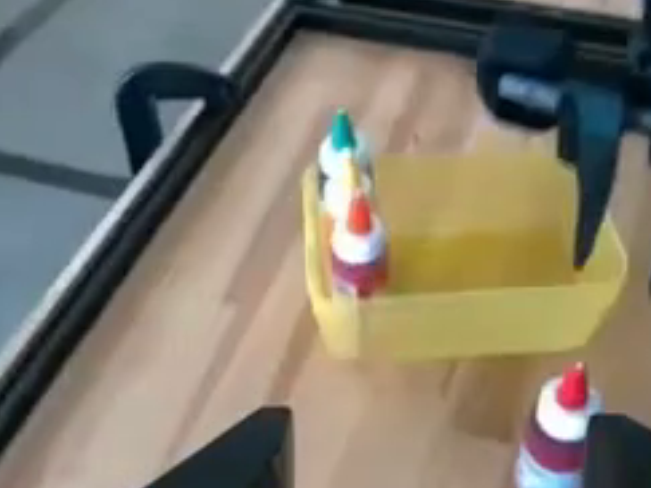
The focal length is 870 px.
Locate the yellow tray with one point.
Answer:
(467, 285)

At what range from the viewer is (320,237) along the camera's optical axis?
0.544 metres

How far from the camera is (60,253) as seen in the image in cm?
184.1

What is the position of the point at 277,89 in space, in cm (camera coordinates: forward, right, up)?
(75.5, -3.9, 13.0)

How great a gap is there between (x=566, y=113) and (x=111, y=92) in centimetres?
200.3

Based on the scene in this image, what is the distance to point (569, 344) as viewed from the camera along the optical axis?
0.534 m

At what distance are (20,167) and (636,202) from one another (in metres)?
1.714

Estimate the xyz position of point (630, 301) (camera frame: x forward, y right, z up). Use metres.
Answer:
(0.564, 0.203, -0.038)

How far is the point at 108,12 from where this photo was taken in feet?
8.396

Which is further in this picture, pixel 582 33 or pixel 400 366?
pixel 582 33

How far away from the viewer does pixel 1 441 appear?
507 millimetres

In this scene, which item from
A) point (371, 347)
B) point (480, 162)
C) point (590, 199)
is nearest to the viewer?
point (590, 199)

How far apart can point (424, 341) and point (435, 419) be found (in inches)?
1.91

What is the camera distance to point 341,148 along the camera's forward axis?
52.2 cm

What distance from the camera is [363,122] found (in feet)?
2.356

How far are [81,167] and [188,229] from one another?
1.486 meters

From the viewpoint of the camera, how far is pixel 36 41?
2455 millimetres
